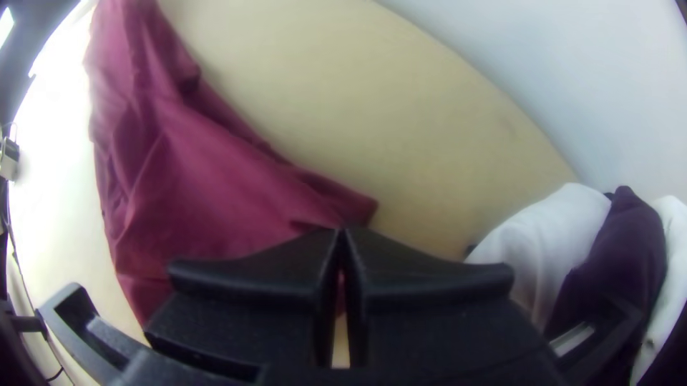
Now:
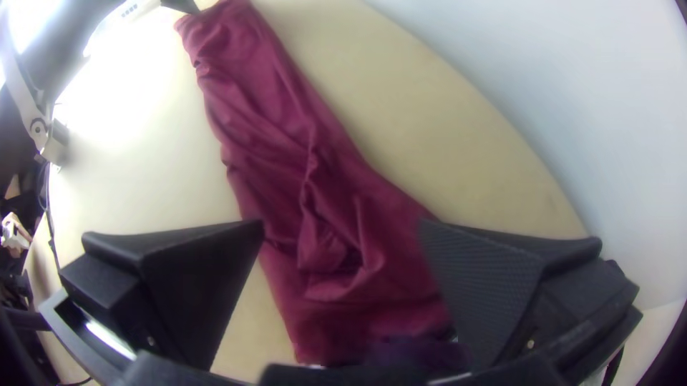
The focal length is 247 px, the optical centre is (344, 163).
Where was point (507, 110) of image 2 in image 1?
[437, 33]
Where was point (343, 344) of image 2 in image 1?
hidden
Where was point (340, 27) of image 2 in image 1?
out of view
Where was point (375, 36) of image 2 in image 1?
out of view
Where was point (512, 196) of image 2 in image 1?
[437, 114]
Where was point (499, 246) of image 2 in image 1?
on the gripper
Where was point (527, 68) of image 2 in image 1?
out of view
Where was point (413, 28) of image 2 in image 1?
out of view
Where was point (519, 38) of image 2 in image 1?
out of view
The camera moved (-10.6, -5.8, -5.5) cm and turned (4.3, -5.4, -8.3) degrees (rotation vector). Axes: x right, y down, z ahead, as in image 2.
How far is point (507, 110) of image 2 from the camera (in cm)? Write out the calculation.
Same point in image 1: (437, 33)
Lens distortion: too large to triangulate
Depth ≈ 39.8 cm
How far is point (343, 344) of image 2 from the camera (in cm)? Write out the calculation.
Same point in image 1: hidden, so can't triangulate
Depth ≈ 18.2 cm
